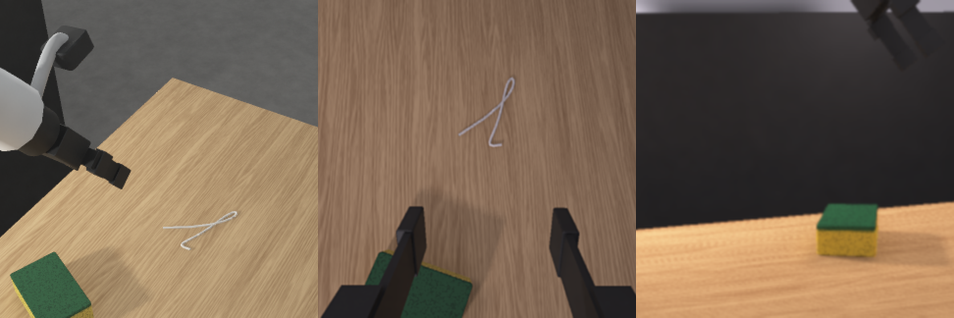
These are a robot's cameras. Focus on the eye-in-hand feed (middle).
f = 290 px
how far is the sponge off the gripper centerline, left or right?
(A) right 2.7 inches (B) left 2.7 inches
-> (B) left 2.7 inches
how far forward along the gripper's axis is the sponge relative to the finger tips
(A) 8.0 inches (B) 4.7 inches
-> (B) 4.7 inches
Along the gripper frame's vertical axis, how far is the sponge from where the gripper points?
(A) up 6.3 inches (B) down 6.3 inches
-> (B) down 6.3 inches
